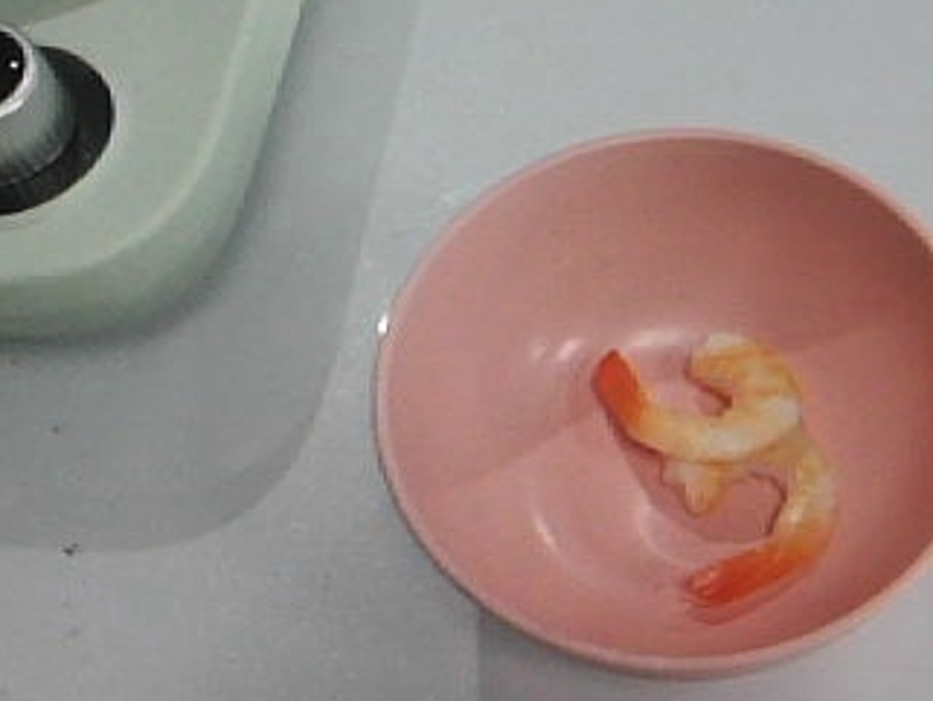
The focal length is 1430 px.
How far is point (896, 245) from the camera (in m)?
0.334
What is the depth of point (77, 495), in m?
0.365
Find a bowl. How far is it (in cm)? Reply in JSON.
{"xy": [637, 245], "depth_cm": 35.5}
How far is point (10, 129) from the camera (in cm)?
32.5
